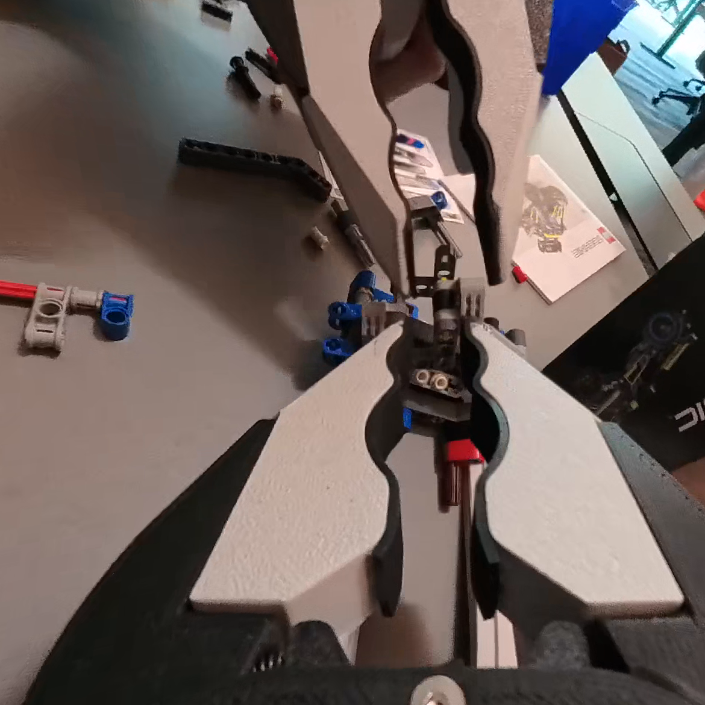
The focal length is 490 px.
- Range to pixel (44, 123)? No need to be exact. Tell me briefly.
- Pixel (44, 123) appears at a camera distance of 21 cm.
- Range to pixel (102, 703)? No need to be exact. Tell me briefly.
- Pixel (102, 703) appears at a camera distance of 6 cm.
- Range to pixel (370, 486)? No need to be exact. Tell me briefly.
- Pixel (370, 486) appears at a camera distance of 8 cm.
- Range to pixel (652, 500)? No need to be exact. Tell me briefly.
- Pixel (652, 500) appears at a camera distance of 7 cm.
- Range to pixel (40, 565)? No need to be exact. Tell me briefly.
- Pixel (40, 565) appears at a camera distance of 13 cm.
